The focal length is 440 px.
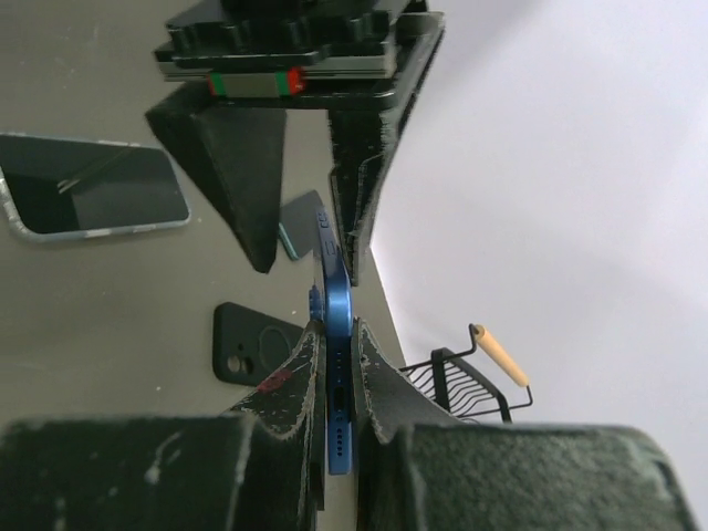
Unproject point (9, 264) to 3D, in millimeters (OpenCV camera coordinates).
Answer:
(-214, -3, 265)

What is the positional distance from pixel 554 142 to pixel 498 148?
0.088 meters

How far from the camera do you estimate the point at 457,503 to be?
0.097ft

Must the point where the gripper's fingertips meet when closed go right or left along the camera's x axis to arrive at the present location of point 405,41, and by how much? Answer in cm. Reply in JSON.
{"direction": "right", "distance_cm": 2.3}

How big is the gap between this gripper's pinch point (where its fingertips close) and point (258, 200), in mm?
72

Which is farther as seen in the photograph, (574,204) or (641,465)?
(574,204)

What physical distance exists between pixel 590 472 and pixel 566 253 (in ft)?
2.432

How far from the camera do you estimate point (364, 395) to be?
3.30 inches

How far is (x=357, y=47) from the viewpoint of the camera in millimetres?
122

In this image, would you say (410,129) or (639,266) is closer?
(639,266)

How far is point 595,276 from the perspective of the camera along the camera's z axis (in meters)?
0.679

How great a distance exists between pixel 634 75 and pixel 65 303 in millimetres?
775

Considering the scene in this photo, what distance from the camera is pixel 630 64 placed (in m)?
0.644

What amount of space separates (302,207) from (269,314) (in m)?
0.188

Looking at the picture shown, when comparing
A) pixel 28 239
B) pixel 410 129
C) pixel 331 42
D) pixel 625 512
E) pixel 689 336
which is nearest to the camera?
pixel 625 512

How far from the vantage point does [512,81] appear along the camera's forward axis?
71.6cm

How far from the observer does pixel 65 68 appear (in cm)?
34.3

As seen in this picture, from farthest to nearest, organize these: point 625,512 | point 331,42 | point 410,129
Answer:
1. point 410,129
2. point 331,42
3. point 625,512

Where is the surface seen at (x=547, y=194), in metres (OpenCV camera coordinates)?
(0.315, -0.123, 0.703)

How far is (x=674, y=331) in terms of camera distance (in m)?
0.638

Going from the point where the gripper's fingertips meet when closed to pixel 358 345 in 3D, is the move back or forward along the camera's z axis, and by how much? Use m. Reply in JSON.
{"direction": "back", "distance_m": 0.035}

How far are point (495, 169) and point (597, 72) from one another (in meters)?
0.206

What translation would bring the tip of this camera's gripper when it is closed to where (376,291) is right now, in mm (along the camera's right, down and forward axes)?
(45, 20, 630)

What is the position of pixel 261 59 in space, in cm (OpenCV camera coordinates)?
(-2.7, -6.2, 12.7)

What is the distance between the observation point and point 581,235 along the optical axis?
0.685 meters

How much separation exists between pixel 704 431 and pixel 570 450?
2.652 ft

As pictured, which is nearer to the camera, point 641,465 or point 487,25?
point 641,465
